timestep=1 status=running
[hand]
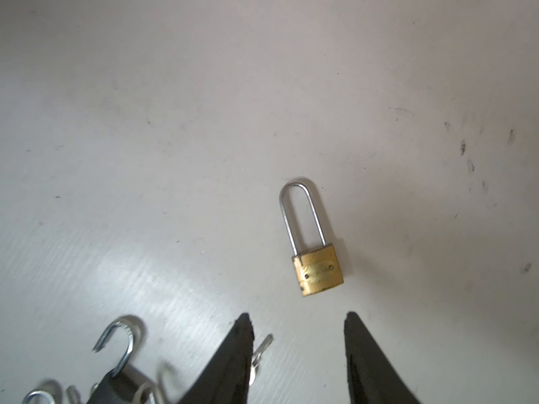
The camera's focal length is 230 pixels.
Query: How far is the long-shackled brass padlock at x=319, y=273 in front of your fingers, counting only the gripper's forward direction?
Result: 0.053 m.
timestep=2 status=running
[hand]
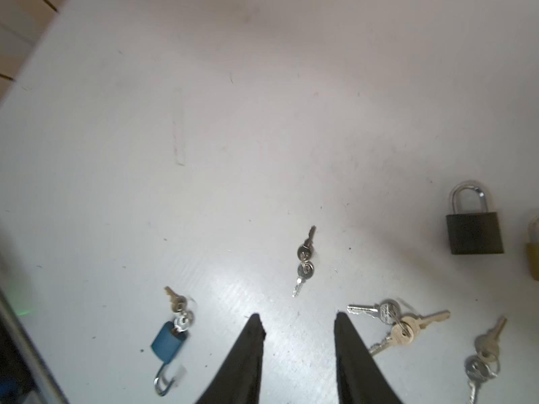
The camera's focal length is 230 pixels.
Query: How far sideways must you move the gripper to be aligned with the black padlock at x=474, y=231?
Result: Right by 0.130 m.
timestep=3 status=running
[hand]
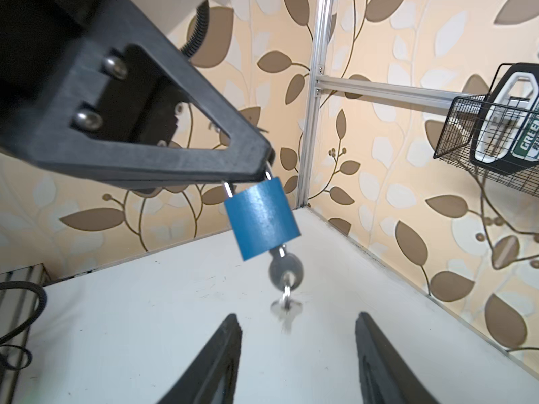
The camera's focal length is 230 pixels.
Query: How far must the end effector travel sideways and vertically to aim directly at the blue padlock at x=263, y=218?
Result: Left by 0.012 m, then up by 0.041 m.
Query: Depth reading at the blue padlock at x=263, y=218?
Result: 0.087 m.
